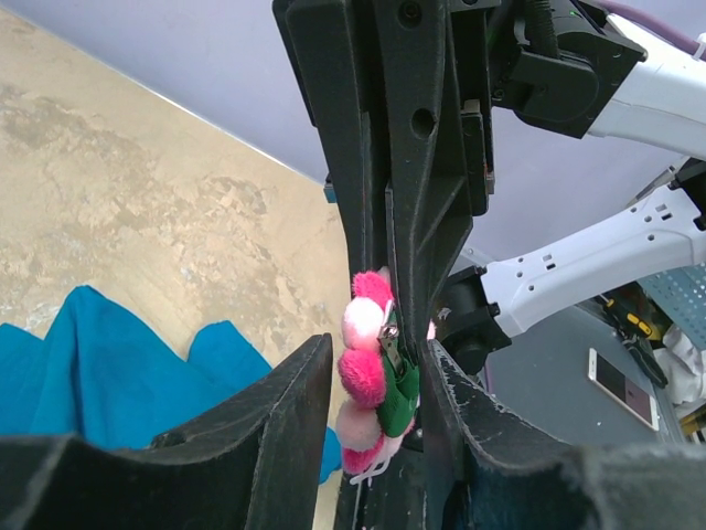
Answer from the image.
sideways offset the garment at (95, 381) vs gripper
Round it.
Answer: Left by 19 cm.
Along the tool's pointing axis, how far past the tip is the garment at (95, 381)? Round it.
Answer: Approx. 7 cm.
